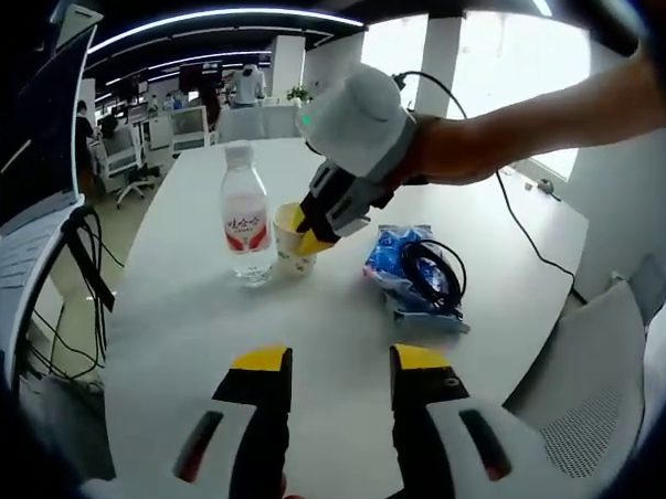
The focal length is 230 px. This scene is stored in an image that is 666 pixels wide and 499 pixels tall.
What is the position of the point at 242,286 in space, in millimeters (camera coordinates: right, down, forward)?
(-118, 48, 284)

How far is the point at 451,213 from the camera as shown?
20.55 inches

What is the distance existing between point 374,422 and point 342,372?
6.1cm

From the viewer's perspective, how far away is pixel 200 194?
48.4 centimetres

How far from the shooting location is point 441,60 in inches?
82.90

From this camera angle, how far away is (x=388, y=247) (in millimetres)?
346

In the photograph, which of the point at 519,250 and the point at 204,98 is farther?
the point at 204,98

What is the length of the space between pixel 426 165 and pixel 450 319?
0.174 metres

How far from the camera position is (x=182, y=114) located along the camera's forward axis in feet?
5.405

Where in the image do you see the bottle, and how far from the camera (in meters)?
(245, 213), 0.218 meters

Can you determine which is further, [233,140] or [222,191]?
[233,140]

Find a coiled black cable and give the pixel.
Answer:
(436, 273)

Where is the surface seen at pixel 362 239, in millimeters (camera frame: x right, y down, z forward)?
(51, -18, 394)

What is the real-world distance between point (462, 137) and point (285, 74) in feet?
20.863

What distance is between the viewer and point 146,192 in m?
2.107

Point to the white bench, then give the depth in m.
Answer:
[202,315], 0.239 m

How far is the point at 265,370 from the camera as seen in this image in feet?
0.255

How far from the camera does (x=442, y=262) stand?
320mm

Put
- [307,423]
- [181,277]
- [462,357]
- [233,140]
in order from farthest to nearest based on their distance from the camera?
[233,140]
[181,277]
[462,357]
[307,423]

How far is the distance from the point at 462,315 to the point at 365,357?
5.21 inches
